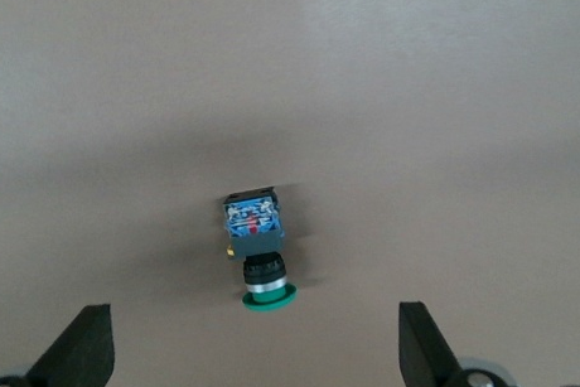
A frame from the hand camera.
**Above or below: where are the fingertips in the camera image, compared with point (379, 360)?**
above

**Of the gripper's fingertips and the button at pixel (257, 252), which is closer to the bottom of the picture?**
the gripper's fingertips

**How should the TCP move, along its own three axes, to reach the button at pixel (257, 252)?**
left: 0.8 centimeters, down: 3.8 centimeters, forward: 15.9 centimeters

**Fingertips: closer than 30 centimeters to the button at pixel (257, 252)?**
yes

